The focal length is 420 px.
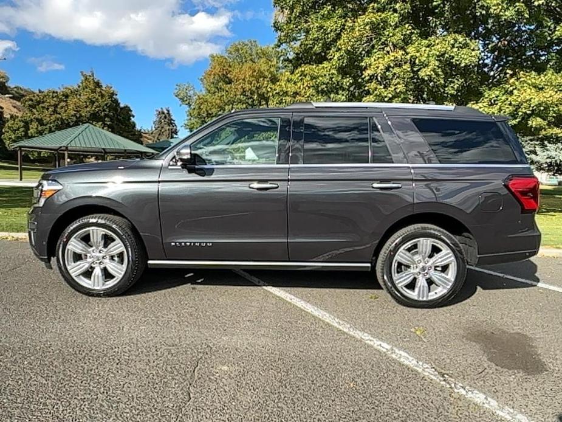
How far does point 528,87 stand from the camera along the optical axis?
10312 millimetres

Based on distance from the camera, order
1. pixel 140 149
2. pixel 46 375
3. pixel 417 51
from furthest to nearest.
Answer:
pixel 140 149 > pixel 417 51 > pixel 46 375

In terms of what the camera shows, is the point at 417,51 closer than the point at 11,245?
No

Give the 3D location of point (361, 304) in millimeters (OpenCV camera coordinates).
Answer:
(811, 942, 4254)

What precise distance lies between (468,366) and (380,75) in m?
8.64

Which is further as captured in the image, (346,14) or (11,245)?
(346,14)

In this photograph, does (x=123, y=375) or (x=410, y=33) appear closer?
(x=123, y=375)

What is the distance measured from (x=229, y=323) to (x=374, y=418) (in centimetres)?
165

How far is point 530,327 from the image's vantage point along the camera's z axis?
380 centimetres

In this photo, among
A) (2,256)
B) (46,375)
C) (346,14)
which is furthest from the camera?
(346,14)

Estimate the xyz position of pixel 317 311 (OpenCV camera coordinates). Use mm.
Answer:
(347, 958, 4039)

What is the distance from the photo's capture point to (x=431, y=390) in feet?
8.95

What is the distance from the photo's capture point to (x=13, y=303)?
13.4 ft

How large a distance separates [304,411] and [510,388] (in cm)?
139

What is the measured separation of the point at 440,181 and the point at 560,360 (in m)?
1.78

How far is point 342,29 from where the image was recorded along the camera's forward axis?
1177 centimetres

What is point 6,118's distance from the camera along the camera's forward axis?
61844 mm

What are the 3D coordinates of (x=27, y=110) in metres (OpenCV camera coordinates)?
(-28.83, -11.41, 48.12)

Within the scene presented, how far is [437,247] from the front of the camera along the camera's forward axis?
4195mm

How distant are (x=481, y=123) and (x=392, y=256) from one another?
5.37 feet

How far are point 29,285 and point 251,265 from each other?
2.49 metres

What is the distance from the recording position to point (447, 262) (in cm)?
417

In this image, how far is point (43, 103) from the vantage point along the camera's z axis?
157 ft
